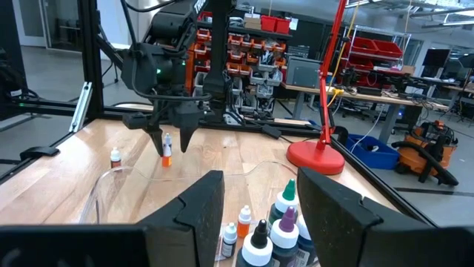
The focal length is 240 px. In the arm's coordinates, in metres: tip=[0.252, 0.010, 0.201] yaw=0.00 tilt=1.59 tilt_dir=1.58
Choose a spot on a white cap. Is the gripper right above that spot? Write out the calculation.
White cap: pixel (244, 216)
Spot straight below the gripper: below the image
Gap right in the image ≈ 0.017 m
Gap up in the image ≈ 0.195 m
Image right, in the arm's axes = (cos(yaw), sin(yaw)) = (cos(0.00), sin(0.00)) = (1.000, 0.000)
Image up, in the arm's axes = (-sin(yaw), cos(yaw)) = (0.000, 1.000)
Move = gap right * image right + gap up * image up = 0.017 * (1.000, 0.000) + 0.195 * (0.000, 1.000) = (0.017, 0.195) m
Goal = tip + move = (0.252, 0.010) + (0.017, 0.195) = (0.269, 0.205) m
Distance to move = sqrt(0.017^2 + 0.195^2) = 0.196 m
Lined up (within 0.02 m)? 0.196 >= 0.02, so no
